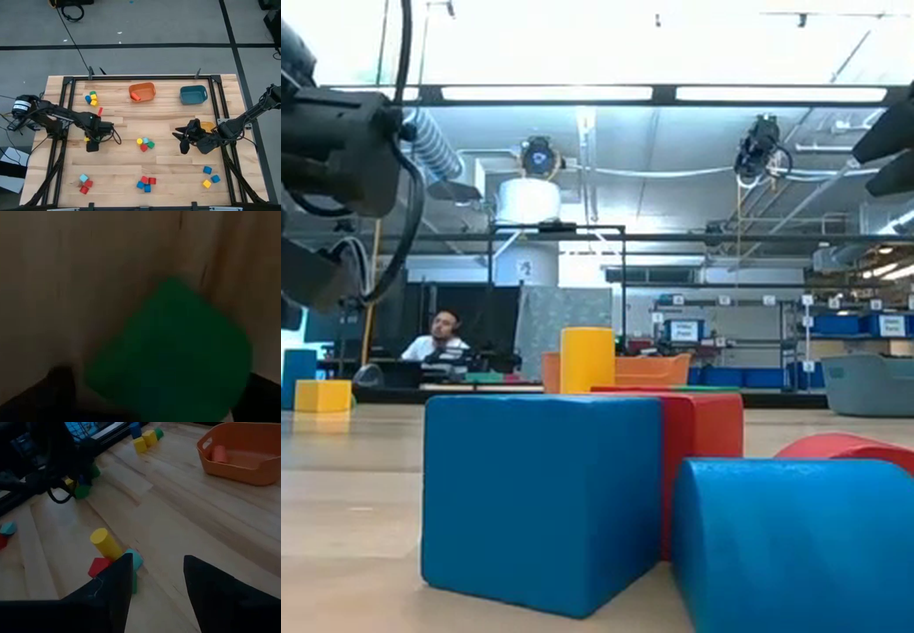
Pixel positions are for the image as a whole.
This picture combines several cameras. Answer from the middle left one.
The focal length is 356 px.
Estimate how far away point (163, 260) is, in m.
0.086
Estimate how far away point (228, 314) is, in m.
0.093
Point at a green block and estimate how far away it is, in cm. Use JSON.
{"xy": [170, 359], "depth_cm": 8.3}
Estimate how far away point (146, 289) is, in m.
0.089
